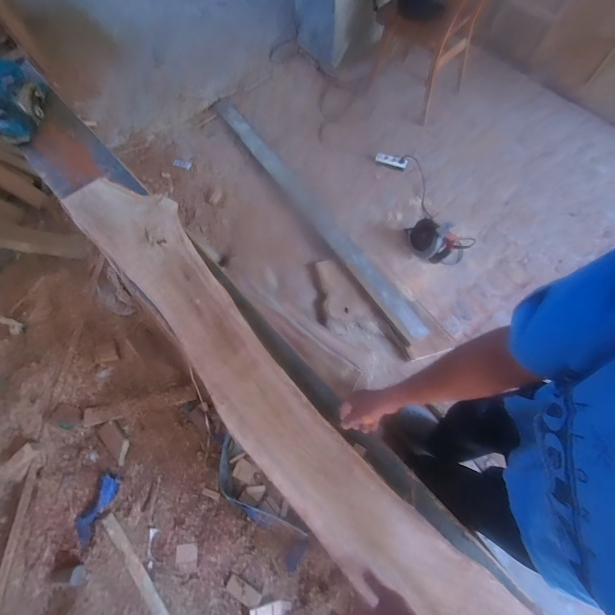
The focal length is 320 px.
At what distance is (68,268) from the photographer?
162.1 cm

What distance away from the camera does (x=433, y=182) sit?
1858mm

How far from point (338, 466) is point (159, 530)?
31.91 inches

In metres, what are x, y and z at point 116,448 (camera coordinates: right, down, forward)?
(-0.725, 0.535, 1.205)

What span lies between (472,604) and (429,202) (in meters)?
1.713

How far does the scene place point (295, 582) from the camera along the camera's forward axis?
105.5cm

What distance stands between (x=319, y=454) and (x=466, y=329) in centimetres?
112.4

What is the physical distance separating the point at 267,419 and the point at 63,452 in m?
1.016

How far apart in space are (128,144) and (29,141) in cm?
119.5

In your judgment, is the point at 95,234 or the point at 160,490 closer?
the point at 95,234

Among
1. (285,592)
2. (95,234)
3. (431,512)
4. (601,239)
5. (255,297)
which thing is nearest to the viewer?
(431,512)

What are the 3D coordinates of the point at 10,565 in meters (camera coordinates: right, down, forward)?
(-1.033, 0.896, 1.101)

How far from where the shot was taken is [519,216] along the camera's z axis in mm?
1750

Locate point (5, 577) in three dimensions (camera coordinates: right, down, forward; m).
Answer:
(-1.040, 0.930, 1.091)

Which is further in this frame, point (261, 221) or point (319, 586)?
point (261, 221)

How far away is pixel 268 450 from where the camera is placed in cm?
70.1

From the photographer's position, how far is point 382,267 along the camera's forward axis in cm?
159.7

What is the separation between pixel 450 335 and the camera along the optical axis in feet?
4.772

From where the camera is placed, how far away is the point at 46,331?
4.724ft

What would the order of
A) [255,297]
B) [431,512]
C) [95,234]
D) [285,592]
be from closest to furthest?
[431,512] → [95,234] → [285,592] → [255,297]

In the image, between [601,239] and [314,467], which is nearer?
[314,467]

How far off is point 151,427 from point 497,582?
1171 mm

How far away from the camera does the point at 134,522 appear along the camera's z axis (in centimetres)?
107.9
